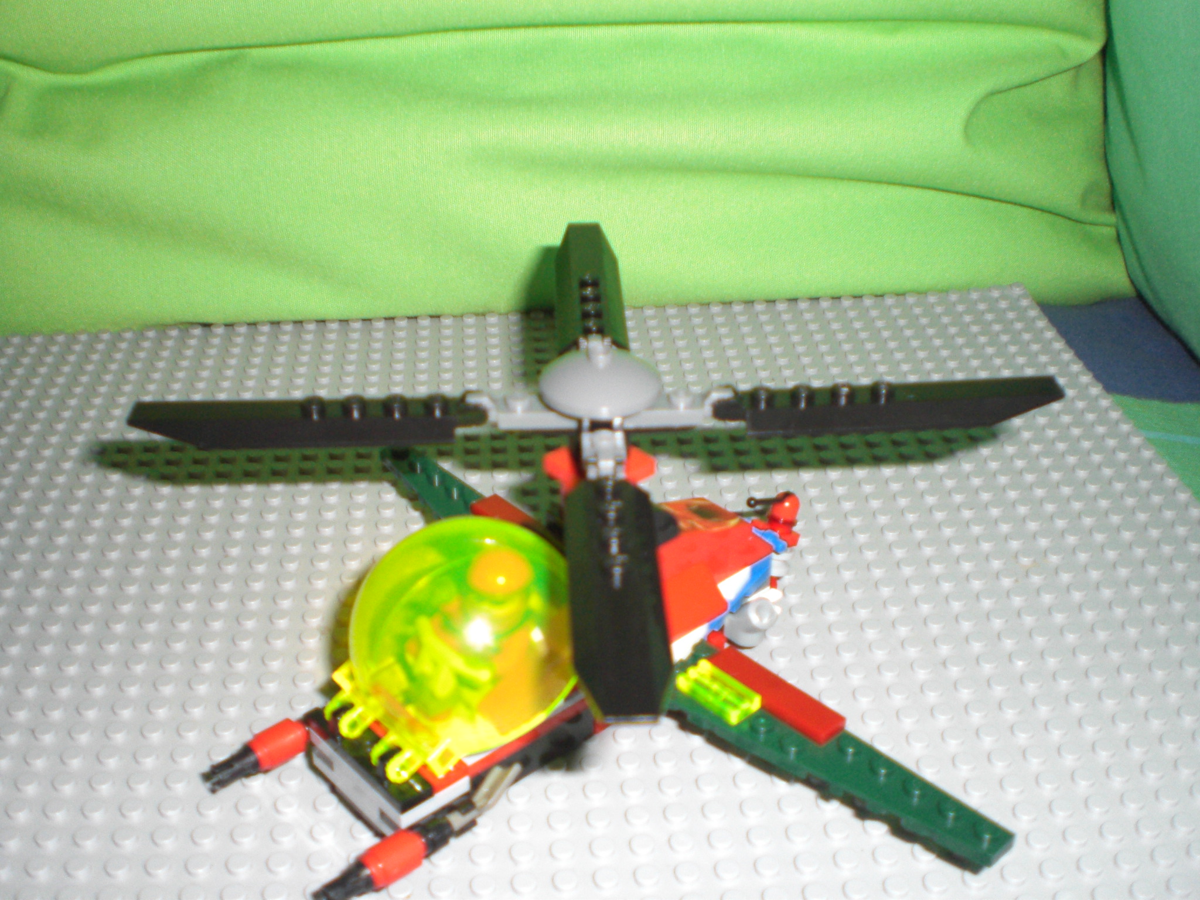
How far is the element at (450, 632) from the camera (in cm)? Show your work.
Opposite edges: (442, 519), (440, 776)
Physical span ~ 5.1 cm
Span in the image = sqrt((442 - 440)**2 + (776 - 519)**2) = 257 px
Focal length ~ 1320 px
Distance = focal length * physical span / span in the image = 1320 * 5.1 / 257 = 26.2 cm
